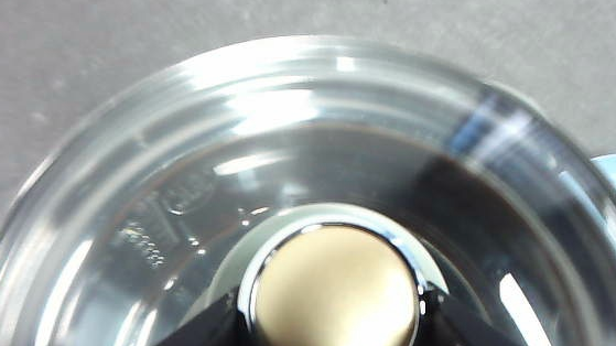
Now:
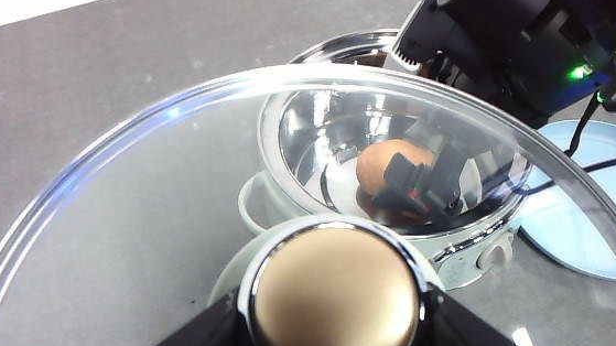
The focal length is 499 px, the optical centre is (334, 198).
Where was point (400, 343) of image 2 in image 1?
moved
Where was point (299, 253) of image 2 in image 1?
moved
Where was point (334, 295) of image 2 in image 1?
moved
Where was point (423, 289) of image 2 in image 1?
on the gripper
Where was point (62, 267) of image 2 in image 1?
out of view
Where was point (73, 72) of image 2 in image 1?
out of view
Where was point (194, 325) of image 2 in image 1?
on the gripper
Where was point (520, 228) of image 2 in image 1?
out of view
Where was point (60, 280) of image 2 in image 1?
out of view
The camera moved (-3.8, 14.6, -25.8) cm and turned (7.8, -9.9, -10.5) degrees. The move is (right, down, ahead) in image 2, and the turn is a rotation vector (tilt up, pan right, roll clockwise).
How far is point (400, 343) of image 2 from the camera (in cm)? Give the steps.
Match in image 1: it moved, so can't triangulate
Depth by eye ~ 10.4 cm
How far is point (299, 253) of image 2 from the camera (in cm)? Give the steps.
Match in image 1: it moved, so can't triangulate
Depth by eye ~ 11.2 cm
